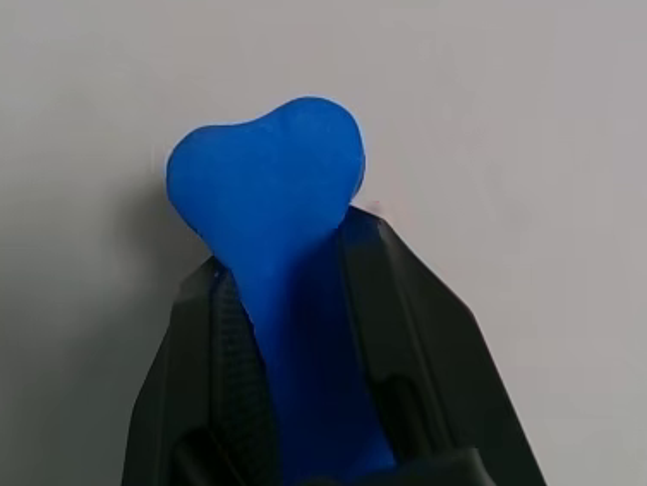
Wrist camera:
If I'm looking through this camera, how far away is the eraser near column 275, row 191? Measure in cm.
about 12.0 centimetres
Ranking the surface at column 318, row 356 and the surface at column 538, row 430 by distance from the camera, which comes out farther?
the surface at column 538, row 430
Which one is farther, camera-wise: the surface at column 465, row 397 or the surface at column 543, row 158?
the surface at column 543, row 158
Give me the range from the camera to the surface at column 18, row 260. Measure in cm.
about 16.2 centimetres
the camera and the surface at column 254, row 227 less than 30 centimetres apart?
yes
